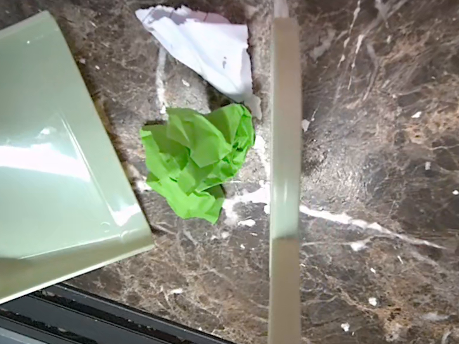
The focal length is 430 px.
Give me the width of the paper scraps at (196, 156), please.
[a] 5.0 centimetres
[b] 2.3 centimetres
a
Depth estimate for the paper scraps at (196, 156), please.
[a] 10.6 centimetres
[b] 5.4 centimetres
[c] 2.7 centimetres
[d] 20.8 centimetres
d
